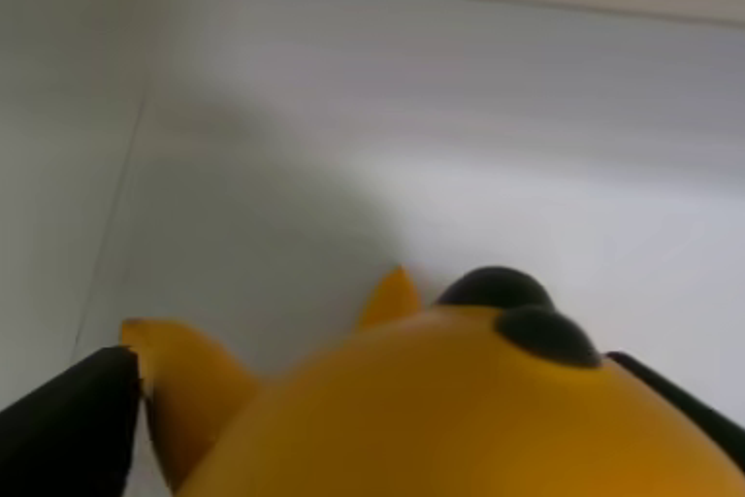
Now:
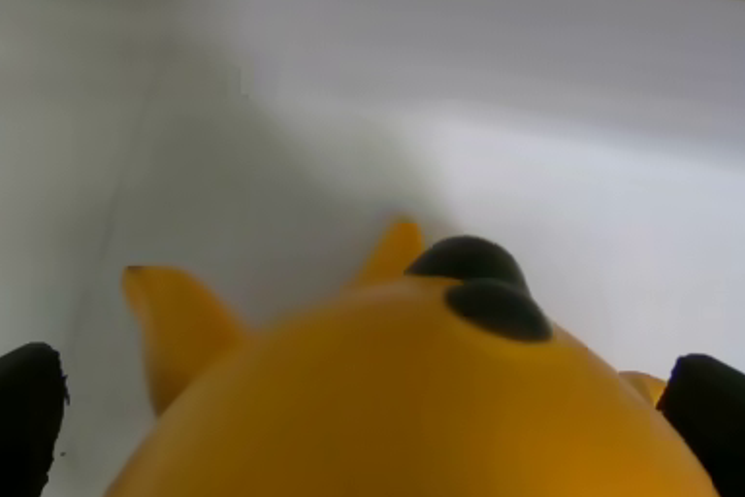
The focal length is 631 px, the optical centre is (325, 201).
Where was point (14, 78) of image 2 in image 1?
out of view
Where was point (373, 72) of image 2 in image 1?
[355, 118]
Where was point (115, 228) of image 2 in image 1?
[98, 298]
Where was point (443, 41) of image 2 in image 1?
[425, 82]
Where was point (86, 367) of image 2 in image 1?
hidden
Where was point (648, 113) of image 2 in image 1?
[641, 142]
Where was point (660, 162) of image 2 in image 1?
[657, 192]
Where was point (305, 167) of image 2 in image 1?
[291, 222]
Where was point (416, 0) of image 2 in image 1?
[394, 42]
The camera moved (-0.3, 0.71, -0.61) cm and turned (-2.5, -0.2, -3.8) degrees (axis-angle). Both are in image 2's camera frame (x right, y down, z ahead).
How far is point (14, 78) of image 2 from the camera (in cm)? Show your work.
Match in image 1: out of view, so can't triangulate
Depth ≈ 19.4 cm
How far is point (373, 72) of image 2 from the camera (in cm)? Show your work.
Match in image 1: (355, 118)
Lens distortion: small
With the camera's turn undone = (355, 118) rotated by (2.5, 0.2, 3.8) degrees = (364, 92)
Parallax in y = 92 − 72 = 20 px
Pixels from centre = 92 − 201 = -109 px
Depth = (focal length × move down − pixels from centre × move ahead) / parallax = (631 × 0.71 − (-109) × (-0.61)) / 20 = (448.01 − 66.49) / 20 = 381.52 / 20 = 19.1 cm
